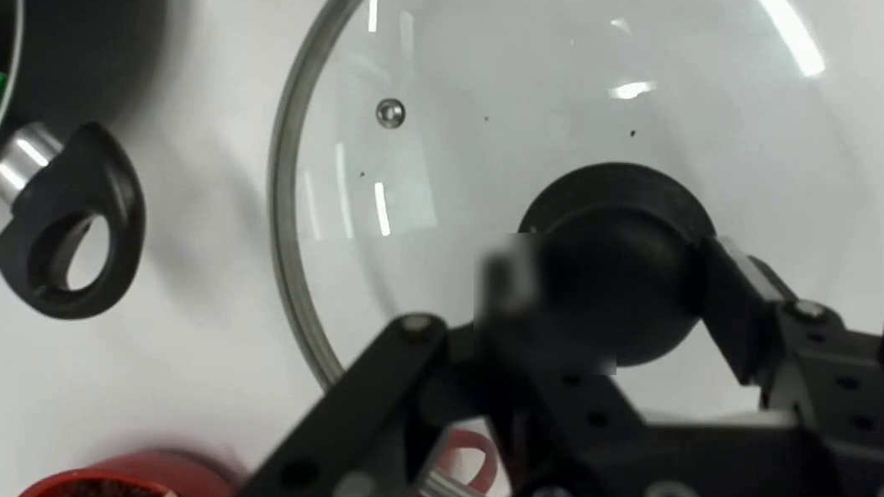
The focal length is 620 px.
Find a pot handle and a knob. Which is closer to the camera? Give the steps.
Pot handle: pixel (124, 230), depth ≈ 22.7 cm
Knob: pixel (621, 196), depth ≈ 16.2 cm
Depths: 16.2 < 22.7
Closer to the camera: knob
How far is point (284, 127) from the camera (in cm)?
21.7
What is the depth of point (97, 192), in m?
0.23
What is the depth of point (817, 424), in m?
0.09
